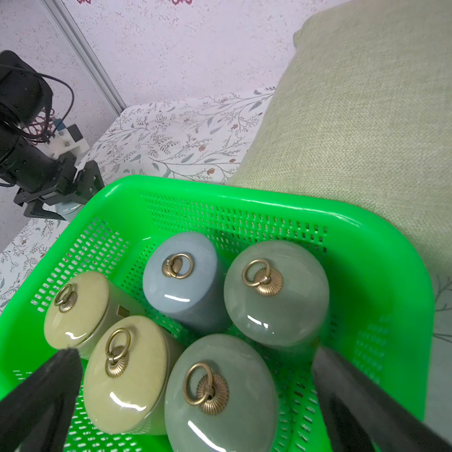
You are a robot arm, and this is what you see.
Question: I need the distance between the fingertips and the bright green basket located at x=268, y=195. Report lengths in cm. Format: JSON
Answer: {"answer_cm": 17.5}

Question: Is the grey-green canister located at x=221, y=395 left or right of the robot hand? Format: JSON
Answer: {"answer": "right"}

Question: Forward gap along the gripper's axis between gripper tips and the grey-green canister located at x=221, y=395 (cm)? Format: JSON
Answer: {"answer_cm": 3.5}

